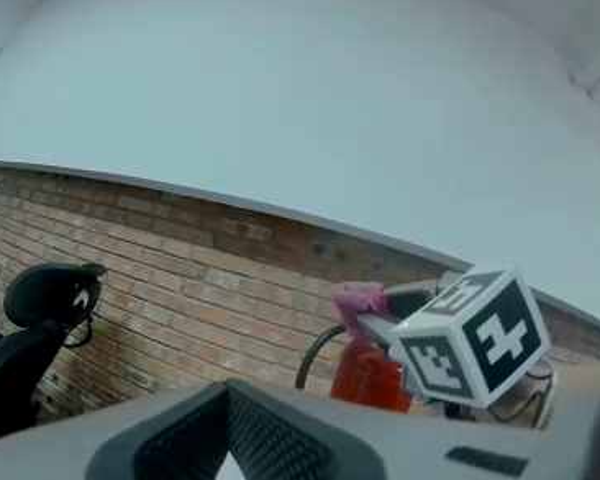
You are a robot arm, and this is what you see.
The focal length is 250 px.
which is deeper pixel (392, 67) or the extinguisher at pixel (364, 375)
pixel (392, 67)
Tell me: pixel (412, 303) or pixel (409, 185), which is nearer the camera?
pixel (412, 303)
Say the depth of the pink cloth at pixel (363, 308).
0.301 meters
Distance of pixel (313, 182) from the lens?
0.699 meters
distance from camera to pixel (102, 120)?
0.686 meters
